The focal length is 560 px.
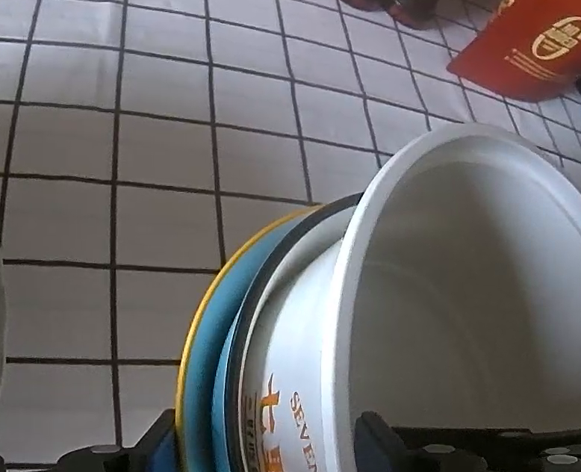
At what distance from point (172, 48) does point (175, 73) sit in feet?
0.062

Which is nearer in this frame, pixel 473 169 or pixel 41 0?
pixel 473 169

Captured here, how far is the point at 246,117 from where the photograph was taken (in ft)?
0.940

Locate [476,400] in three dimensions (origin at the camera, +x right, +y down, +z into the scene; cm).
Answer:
(6.6, 5.7, 18.2)

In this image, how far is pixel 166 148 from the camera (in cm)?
25.7

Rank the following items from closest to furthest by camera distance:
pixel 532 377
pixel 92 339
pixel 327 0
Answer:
pixel 532 377
pixel 92 339
pixel 327 0

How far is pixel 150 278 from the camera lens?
0.225m

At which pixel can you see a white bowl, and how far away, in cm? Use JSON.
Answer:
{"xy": [484, 275], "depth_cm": 17.8}

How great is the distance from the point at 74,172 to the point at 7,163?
0.031 metres

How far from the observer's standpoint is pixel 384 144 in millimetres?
323

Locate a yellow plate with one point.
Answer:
(196, 320)

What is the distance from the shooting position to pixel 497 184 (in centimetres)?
16.1

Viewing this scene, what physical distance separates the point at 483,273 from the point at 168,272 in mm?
127

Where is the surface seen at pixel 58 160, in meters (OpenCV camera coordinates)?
(-0.101, -0.035, 0.229)

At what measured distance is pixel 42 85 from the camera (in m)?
0.242

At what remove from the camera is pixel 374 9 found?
1.257 ft

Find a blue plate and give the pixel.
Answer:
(220, 417)

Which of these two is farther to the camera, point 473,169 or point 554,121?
point 554,121

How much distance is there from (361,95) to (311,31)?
5.5 cm

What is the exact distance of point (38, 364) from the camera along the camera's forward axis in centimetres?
18.9
